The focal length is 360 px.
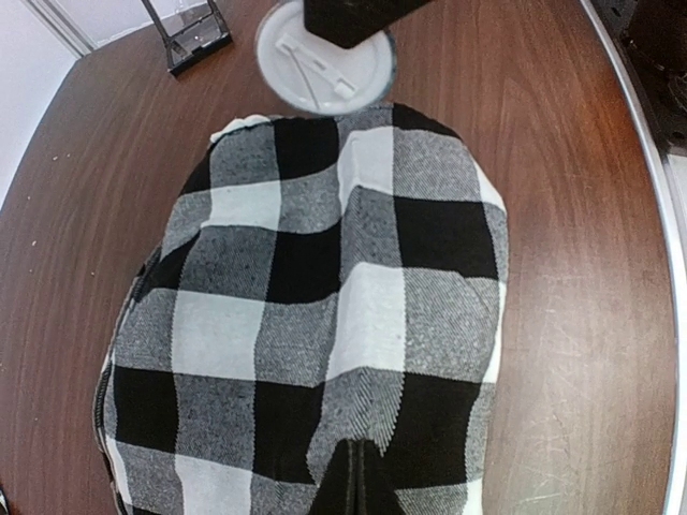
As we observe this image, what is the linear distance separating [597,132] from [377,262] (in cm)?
18.7

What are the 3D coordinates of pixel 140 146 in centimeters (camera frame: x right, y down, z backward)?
(-19.0, -10.9, -27.3)

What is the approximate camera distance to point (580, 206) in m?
0.18

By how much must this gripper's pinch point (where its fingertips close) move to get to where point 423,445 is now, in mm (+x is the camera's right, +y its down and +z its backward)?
(21, 3, -10)

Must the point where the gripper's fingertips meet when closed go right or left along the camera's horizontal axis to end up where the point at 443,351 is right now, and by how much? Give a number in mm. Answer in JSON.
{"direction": "right", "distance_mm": 28}

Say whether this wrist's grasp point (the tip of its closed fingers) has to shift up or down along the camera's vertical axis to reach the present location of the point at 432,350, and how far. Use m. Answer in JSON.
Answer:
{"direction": "up", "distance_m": 0.027}

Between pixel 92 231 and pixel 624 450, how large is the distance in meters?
0.41

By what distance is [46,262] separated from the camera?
26.4 cm

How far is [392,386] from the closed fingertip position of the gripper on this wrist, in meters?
0.02

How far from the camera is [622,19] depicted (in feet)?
0.66

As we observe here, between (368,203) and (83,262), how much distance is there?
10.21 inches

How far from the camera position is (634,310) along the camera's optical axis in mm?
155

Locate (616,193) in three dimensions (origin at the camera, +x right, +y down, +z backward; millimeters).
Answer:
(159, -45, -176)

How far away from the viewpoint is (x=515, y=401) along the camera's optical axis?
0.16 m

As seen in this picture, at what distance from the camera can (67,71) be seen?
423 mm

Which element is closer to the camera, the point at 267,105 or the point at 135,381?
the point at 135,381

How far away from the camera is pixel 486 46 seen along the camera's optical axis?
9.00 inches

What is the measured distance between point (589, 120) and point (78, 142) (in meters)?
0.48

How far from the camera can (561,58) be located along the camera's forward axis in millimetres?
213

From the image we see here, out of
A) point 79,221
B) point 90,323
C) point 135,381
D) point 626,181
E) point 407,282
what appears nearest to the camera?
point 407,282

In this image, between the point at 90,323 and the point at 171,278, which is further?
the point at 90,323

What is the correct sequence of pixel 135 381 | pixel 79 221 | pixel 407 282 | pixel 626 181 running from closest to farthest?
1. pixel 407 282
2. pixel 135 381
3. pixel 626 181
4. pixel 79 221

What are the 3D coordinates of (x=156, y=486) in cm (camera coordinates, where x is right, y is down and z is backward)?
(-9.4, 10.4, -13.3)

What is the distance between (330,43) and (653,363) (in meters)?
0.21

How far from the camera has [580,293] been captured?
16.5 centimetres

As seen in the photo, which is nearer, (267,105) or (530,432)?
(530,432)

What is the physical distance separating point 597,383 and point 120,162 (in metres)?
0.39
